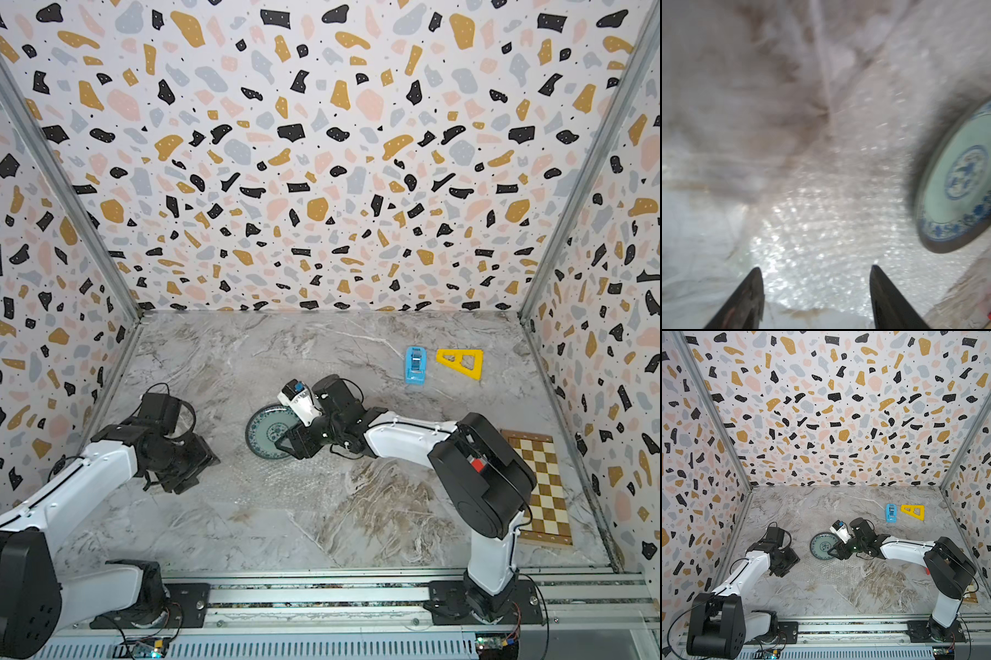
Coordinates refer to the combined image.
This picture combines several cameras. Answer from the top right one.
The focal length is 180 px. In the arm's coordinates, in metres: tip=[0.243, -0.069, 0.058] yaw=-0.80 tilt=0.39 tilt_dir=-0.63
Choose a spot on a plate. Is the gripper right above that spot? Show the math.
Plate: pixel (979, 168)
Where the gripper would land: (794, 217)
Error right in the image ≈ 0.195 m
Error up in the image ≈ 0.009 m
Image right, in the arm's axes = (cos(yaw), sin(yaw)) = (cos(-0.80), sin(-0.80)) = (0.697, -0.717)
Image up, in the arm's axes = (-sin(yaw), cos(yaw)) = (0.717, 0.697)
Move = error right × image right + error up × image up = 0.195 × (0.697, -0.717) + 0.009 × (0.717, 0.697) = (0.142, -0.134) m
New position = tip + move = (0.243, -0.069) + (0.142, -0.134) = (0.385, -0.203) m
Distance to move = √(0.142² + (-0.134)²) = 0.195 m
Lined up (within 0.02 m)? 0.195 ≥ 0.02, so no
